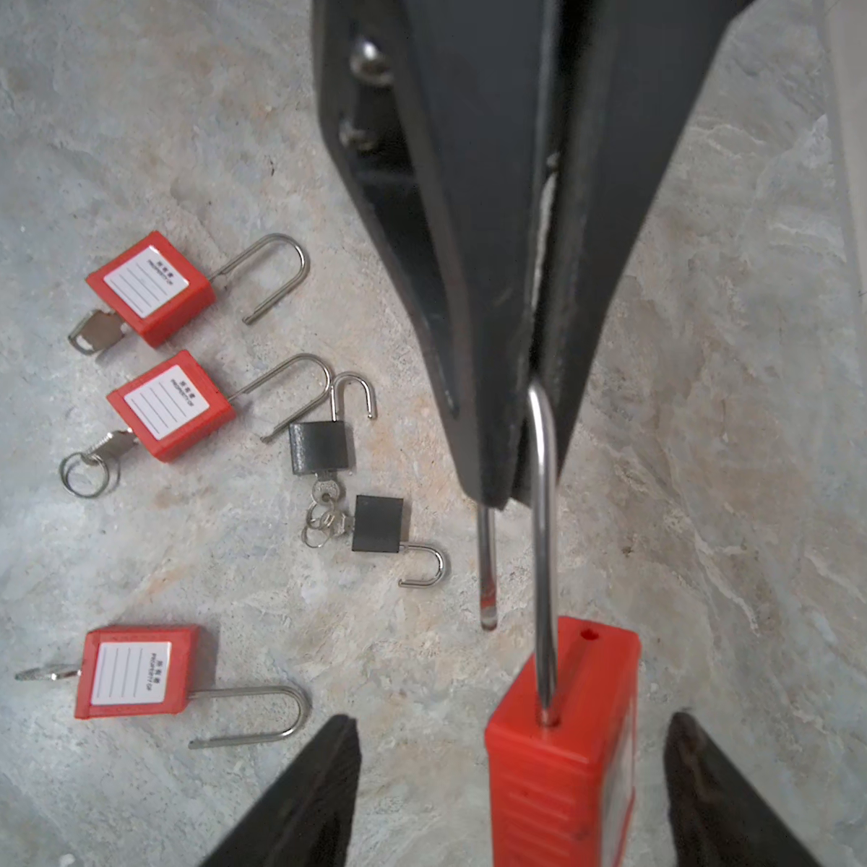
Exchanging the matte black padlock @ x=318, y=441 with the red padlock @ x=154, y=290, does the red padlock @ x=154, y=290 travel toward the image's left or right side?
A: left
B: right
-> B
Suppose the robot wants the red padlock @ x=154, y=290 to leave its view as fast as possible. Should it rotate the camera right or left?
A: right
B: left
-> A
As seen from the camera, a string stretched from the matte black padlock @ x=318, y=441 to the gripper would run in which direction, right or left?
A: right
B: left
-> A
